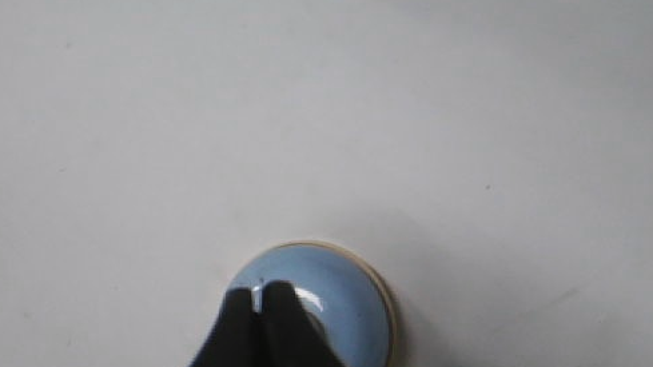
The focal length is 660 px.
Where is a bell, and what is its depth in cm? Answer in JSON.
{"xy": [346, 314], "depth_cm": 20.5}
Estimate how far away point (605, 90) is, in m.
0.235
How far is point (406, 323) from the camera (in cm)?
23.5
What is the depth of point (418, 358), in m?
0.232
